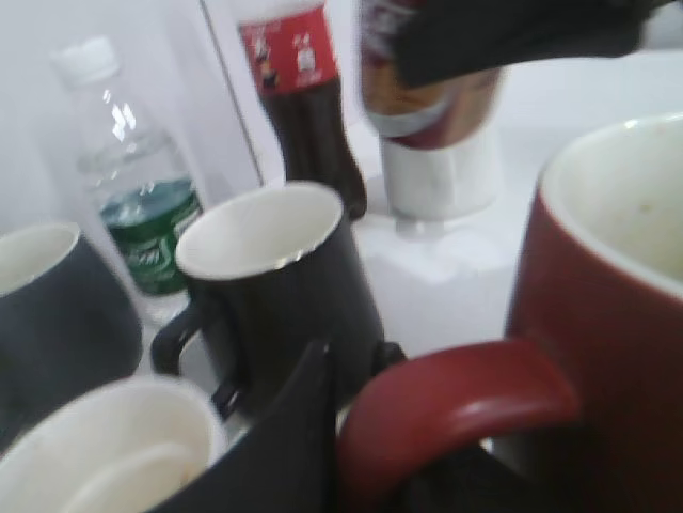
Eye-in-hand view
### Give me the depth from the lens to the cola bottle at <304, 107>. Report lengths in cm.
30.1 centimeters

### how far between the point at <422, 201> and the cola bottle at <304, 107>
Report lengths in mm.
95 millimeters

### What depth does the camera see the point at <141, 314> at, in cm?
29.6 centimeters

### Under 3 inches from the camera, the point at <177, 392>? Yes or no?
No

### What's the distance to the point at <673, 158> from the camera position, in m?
0.105 meters

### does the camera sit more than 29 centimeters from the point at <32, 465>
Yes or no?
No

